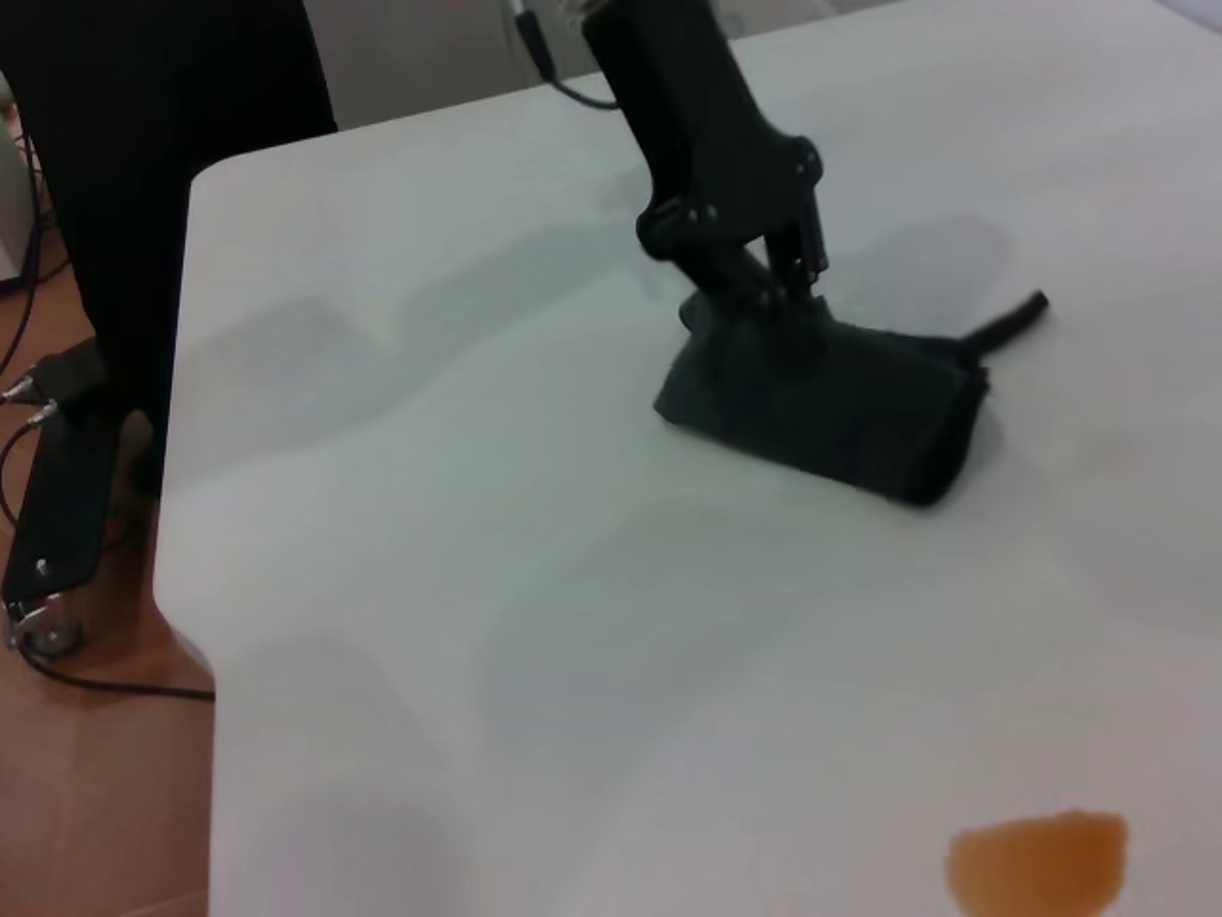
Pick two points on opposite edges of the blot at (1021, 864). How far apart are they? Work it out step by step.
Real span ≈ 4.5 cm
Edges: (946, 864), (1123, 864)
Span in the image = 1123 − 946 = 177 px
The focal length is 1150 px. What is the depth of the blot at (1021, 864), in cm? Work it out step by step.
Depth = focal length × real span ÷ span in the image = 1150 × 4.5 ÷ 177 = 29.2 cm
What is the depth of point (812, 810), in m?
0.324
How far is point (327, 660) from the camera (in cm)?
38.5
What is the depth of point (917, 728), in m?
0.340
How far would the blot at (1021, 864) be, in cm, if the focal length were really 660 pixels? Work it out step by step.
Depth = focal length × real span ÷ span in the image = 660 × 4.5 ÷ 177 = 16.8 cm
